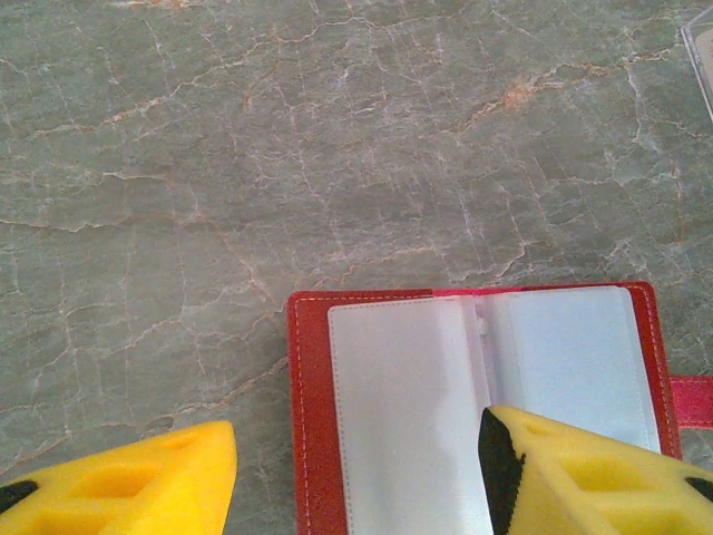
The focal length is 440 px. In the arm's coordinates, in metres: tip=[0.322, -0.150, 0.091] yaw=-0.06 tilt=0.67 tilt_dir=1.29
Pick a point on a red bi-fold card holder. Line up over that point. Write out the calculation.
Red bi-fold card holder: at (397, 370)
Going straight down, the gripper lands at: (329, 401)
Gap right in the image ≈ 0.025 m
Gap up in the image ≈ 0.011 m
Image right, in the arm's axes = (cos(yaw), sin(yaw)) = (cos(-0.06), sin(-0.06)) = (0.998, -0.060)
Image up, in the arm's axes = (-sin(yaw), cos(yaw)) = (0.060, 0.998)
Move = gap right × image right + gap up × image up = 0.025 × (0.998, -0.060) + 0.011 × (0.060, 0.998) = (0.026, 0.009) m
Goal = tip + move = (0.322, -0.150) + (0.026, 0.009) = (0.348, -0.141) m
Distance to move = √(0.026² + 0.009²) = 0.028 m
Lined up before the move (within 0.02 m)? 0.028 ≥ 0.02, so no
